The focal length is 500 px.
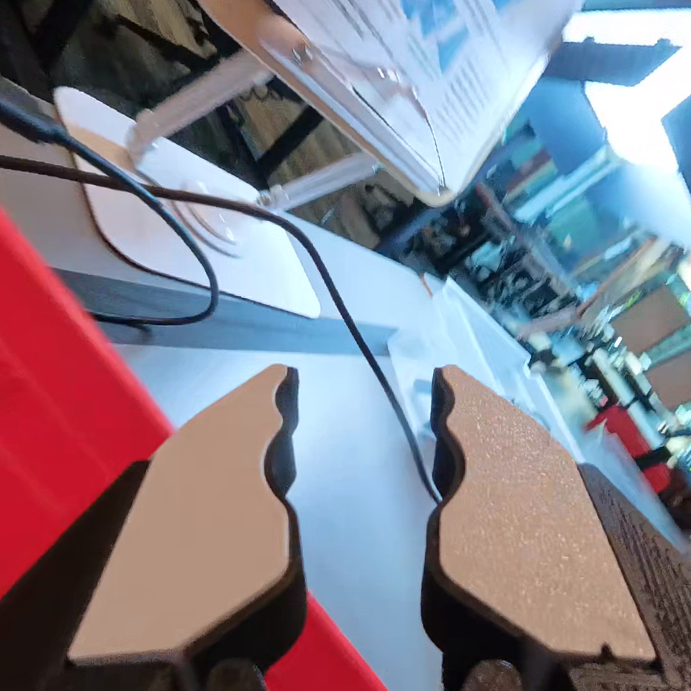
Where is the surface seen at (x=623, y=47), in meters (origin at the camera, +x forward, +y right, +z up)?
(0.539, 0.281, 0.293)

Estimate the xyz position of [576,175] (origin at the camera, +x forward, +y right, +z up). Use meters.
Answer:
(0.802, 0.357, 0.252)

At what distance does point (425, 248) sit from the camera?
4.61 metres

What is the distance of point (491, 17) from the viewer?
0.40m

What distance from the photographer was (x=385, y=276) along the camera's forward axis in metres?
0.75

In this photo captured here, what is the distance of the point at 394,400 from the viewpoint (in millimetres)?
505

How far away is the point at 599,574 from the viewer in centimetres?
6.7

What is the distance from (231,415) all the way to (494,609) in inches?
2.52

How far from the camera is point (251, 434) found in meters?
0.10

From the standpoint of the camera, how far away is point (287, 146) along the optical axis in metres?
2.55

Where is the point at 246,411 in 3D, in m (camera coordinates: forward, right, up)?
(0.106, -0.021, -0.015)

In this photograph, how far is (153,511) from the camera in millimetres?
81

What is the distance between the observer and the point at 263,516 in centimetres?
7.9
